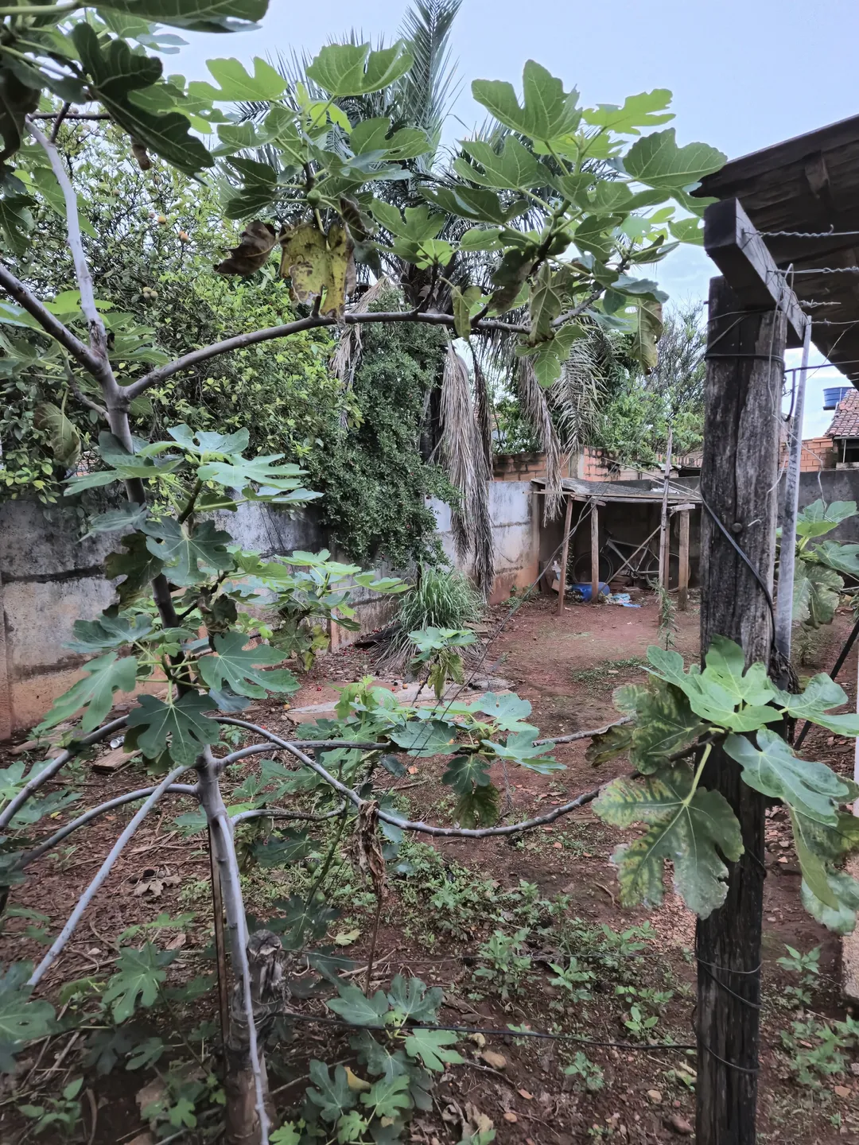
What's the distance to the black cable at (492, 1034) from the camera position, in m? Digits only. 1.74
